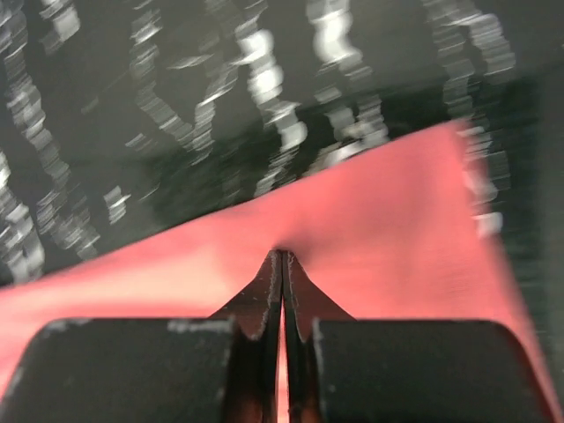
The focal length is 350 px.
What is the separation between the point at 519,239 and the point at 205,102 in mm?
147

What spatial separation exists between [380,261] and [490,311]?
0.163 feet

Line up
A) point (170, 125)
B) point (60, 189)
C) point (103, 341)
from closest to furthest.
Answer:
point (103, 341)
point (170, 125)
point (60, 189)

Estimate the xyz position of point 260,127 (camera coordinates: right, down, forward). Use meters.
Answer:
(-0.011, -0.040, 0.156)

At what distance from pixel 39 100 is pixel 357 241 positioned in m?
0.179

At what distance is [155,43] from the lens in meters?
0.160

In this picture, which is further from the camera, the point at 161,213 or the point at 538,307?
the point at 161,213

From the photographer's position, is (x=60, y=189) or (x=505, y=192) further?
(x=60, y=189)

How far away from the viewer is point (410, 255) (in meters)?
0.145

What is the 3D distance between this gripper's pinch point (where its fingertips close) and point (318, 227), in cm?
2.2

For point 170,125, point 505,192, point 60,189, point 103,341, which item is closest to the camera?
point 103,341

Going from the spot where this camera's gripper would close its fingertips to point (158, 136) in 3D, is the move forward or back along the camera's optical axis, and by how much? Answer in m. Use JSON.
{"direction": "forward", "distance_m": 0.019}

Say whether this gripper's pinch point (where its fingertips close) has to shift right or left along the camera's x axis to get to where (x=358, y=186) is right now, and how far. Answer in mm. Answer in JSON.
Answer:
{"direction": "right", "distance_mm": 33}

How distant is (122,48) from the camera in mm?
164

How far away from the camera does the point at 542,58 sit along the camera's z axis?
0.126 m

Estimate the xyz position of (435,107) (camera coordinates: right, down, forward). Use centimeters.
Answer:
(6.0, -4.3, 13.8)

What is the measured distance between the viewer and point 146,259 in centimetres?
18.0

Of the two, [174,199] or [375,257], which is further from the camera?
[174,199]

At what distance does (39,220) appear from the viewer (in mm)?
194

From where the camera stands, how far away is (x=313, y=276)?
0.157 metres

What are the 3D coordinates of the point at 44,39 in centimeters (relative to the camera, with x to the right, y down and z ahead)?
(-12.3, -8.9, 17.3)

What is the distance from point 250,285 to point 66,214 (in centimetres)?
14.1

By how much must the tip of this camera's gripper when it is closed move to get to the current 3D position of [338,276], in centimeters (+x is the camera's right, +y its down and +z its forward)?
(2.5, 0.8, 0.4)

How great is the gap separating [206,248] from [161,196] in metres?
0.035

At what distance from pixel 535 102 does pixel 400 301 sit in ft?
0.308

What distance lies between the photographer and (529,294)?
0.141m

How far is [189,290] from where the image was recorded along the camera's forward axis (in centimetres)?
17.5
